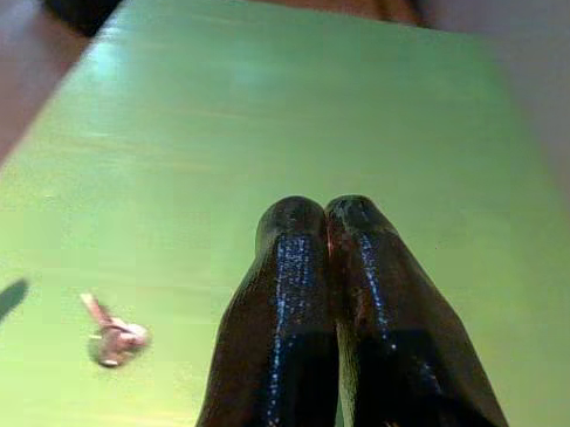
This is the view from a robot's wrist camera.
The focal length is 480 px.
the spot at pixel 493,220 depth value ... 36.3 cm.
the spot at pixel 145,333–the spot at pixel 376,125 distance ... 27.0 cm.
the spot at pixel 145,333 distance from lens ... 26.9 cm.
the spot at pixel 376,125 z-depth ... 42.9 cm.
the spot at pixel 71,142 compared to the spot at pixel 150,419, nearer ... The spot at pixel 150,419.
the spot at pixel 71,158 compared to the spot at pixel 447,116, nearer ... The spot at pixel 71,158.
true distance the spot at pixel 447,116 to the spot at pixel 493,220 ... 13.3 cm.
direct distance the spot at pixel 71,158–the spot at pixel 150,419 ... 20.8 cm.
